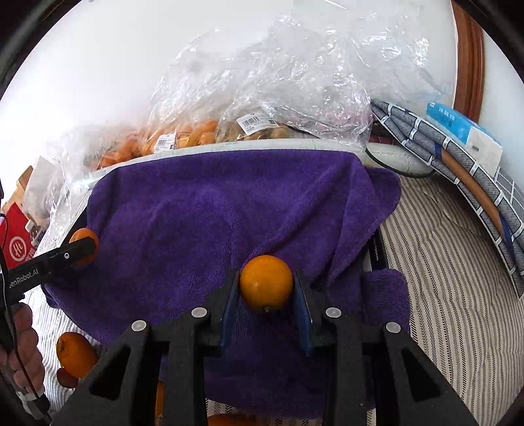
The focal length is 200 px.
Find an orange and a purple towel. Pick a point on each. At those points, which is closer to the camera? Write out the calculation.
Orange: at (266, 282), depth ≈ 9.8 cm
Purple towel: at (209, 209), depth ≈ 19.3 cm
Comparison: 9.8 < 19.3
Closer: orange
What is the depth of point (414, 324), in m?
0.10
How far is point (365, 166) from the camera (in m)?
0.18
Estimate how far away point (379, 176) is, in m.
0.17
